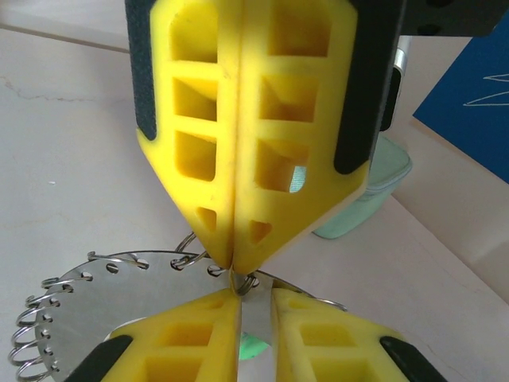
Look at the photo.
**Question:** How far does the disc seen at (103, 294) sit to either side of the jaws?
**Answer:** Left: 50 millimetres.

